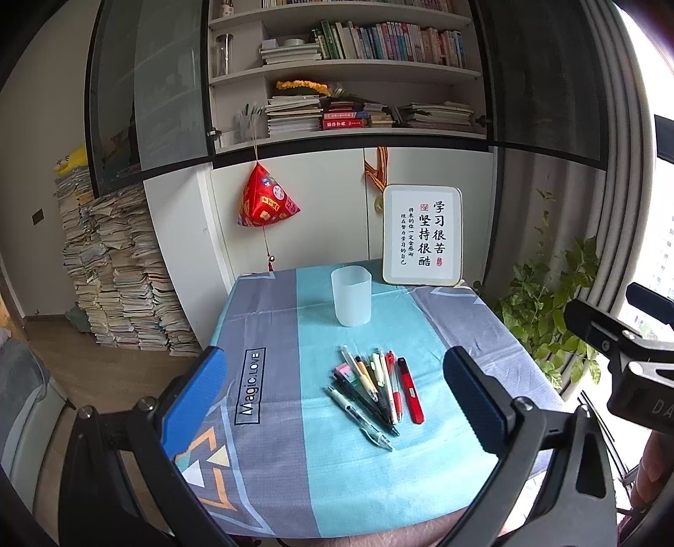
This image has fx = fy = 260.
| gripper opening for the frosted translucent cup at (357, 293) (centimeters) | 6.9 |
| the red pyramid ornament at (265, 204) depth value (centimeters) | 69.2 |
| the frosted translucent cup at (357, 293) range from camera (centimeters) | 45.1 |
